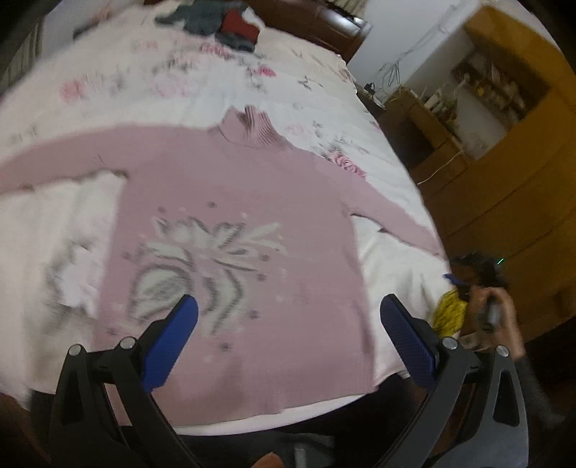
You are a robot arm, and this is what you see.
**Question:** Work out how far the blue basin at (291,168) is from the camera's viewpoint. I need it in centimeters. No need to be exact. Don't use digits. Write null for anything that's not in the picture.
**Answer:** null

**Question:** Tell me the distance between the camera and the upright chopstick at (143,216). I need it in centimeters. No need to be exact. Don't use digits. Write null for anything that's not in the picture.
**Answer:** null

